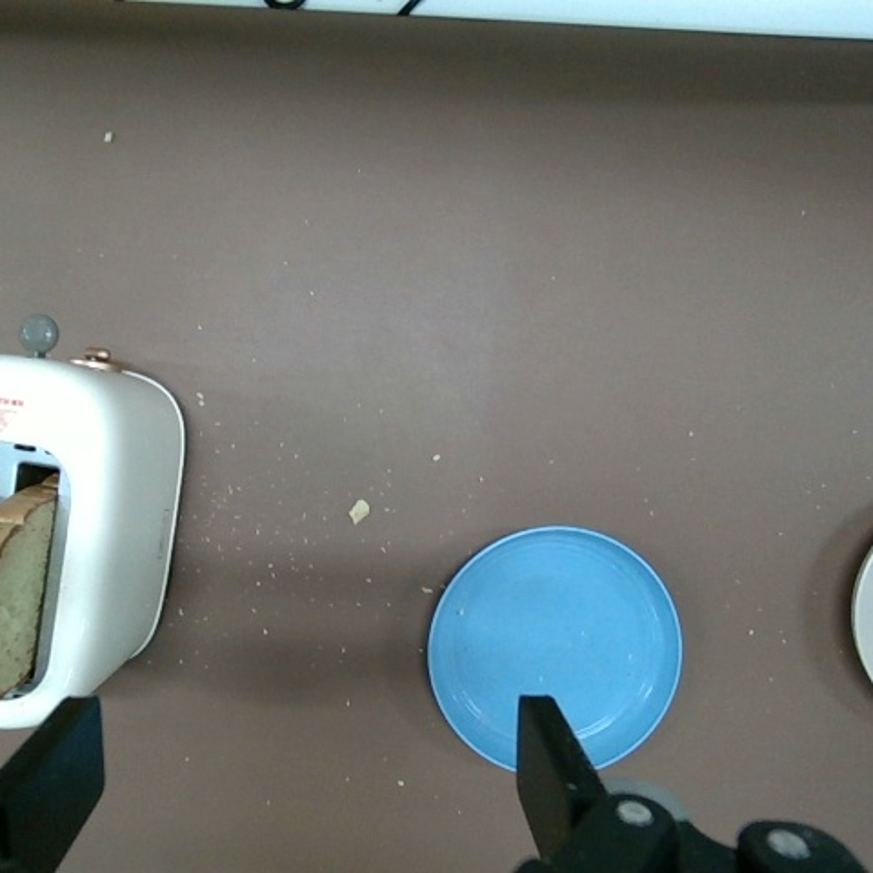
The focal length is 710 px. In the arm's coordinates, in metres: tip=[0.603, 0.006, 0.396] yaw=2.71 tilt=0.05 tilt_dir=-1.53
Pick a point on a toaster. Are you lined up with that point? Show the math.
Toaster: pixel (20, 419)
Where the gripper would land: (356, 499)
Error right in the image ~ -0.188 m
Error up in the image ~ 0.069 m
Image right, in the arm's axes = (cos(yaw), sin(yaw)) = (cos(2.71), sin(2.71)) = (-0.908, 0.418)
Image up, in the arm's axes = (-sin(yaw), cos(yaw)) = (-0.418, -0.908)
Move = error right * image right + error up * image up = -0.188 * (-0.908, 0.418) + 0.069 * (-0.418, -0.908) = (0.142, -0.141) m
New position = tip + move = (0.603, 0.006) + (0.142, -0.141) = (0.745, -0.135) m
Length of the move = sqrt(0.142**2 + (-0.141)**2) = 0.200 m
Lined up (within 0.02 m)? 0.200 >= 0.02, so no
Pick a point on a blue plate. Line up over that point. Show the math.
Blue plate: pixel (559, 613)
Where the gripper would land: (356, 499)
Error right in the image ~ 0.161 m
Error up in the image ~ -0.094 m
Image right, in the arm's axes = (cos(yaw), sin(yaw)) = (cos(2.71), sin(2.71)) = (-0.908, 0.418)
Image up, in the arm's axes = (-sin(yaw), cos(yaw)) = (-0.418, -0.908)
Move = error right * image right + error up * image up = 0.161 * (-0.908, 0.418) + (-0.094) * (-0.418, -0.908) = (-0.107, 0.153) m
New position = tip + move = (0.603, 0.006) + (-0.107, 0.153) = (0.496, 0.159) m
Length of the move = sqrt((-0.107)**2 + 0.153**2) = 0.187 m
Lined up before the move (within 0.02 m)? 0.187 >= 0.02, so no
